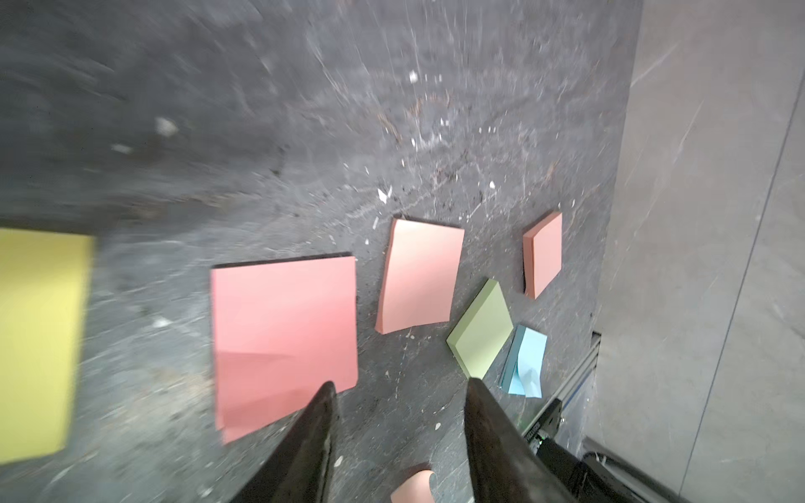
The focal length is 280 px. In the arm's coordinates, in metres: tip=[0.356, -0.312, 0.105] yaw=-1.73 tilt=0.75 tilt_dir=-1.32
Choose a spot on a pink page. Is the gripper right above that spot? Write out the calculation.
Pink page: pixel (283, 331)
Spot straight below the gripper: (303, 313)
Gap right in the image ≈ -0.011 m
Gap up in the image ≈ -0.007 m
Image right, in the arm's axes = (cos(yaw), sin(yaw)) = (cos(-1.73), sin(-1.73)) = (-0.159, -0.987)
Image up, in the arm's axes = (-sin(yaw), cos(yaw)) = (0.987, -0.159)
Move = gap right * image right + gap up * image up = -0.011 * (-0.159, -0.987) + (-0.007) * (0.987, -0.159) = (-0.005, 0.012) m
New position = tip + move = (0.356, -0.312) + (-0.005, 0.012) = (0.351, -0.300) m
Distance to move = sqrt((-0.005)^2 + 0.012^2) = 0.013 m
Lined up (within 0.02 m)? 0.013 < 0.02, so yes
